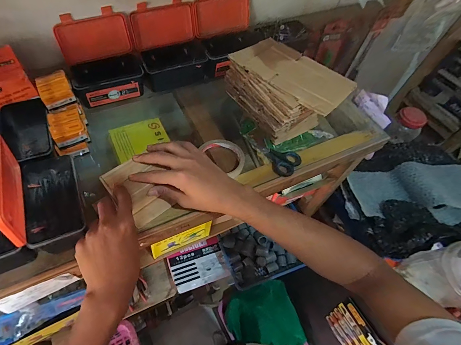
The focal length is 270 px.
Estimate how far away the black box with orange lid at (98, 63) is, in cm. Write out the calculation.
Opposite edges: (69, 13), (98, 106)
Actual size ~ 20.6 cm
Size in the image = sqrt((98 - 69)**2 + (106 - 13)**2) = 97 px
Distance from the camera = focal length * actual size / size in the image = 270 * 20.6 / 97 = 57.3 cm
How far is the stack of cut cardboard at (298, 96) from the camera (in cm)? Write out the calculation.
Opposite edges: (238, 51), (312, 129)
Actual size ~ 21.7 cm
Size in the image = sqrt((312 - 238)**2 + (129 - 51)**2) = 108 px
Distance from the camera = focal length * actual size / size in the image = 270 * 21.7 / 108 = 54.2 cm
